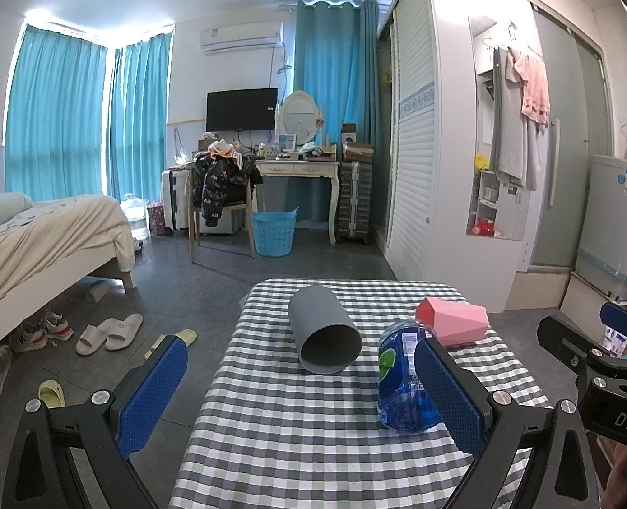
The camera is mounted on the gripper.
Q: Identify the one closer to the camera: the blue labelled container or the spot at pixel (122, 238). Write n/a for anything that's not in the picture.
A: the blue labelled container
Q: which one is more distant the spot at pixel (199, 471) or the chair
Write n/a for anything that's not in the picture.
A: the chair
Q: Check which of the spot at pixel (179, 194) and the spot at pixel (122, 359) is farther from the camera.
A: the spot at pixel (179, 194)
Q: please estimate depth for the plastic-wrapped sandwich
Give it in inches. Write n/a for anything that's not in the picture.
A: n/a
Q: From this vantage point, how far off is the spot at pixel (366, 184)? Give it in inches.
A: 89.9 inches
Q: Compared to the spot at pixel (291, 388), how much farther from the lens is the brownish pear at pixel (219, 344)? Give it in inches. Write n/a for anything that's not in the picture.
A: n/a
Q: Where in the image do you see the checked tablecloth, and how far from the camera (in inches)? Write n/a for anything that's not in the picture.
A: (310, 447), 8.1 inches
